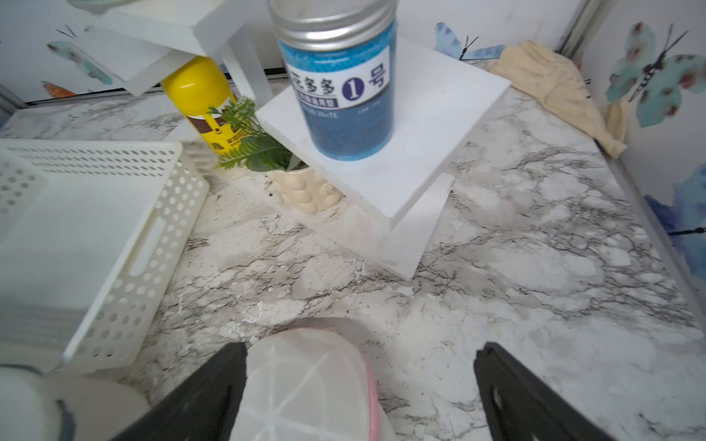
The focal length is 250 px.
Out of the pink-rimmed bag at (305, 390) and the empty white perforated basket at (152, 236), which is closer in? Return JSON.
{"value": "pink-rimmed bag"}
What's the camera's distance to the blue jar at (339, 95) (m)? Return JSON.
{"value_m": 0.13}
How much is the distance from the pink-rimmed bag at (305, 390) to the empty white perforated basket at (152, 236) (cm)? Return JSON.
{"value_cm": 24}
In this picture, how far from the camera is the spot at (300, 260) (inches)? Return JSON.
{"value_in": 13}
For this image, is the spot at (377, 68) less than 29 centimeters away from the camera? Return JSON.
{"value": true}
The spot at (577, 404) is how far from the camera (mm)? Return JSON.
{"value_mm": 228}
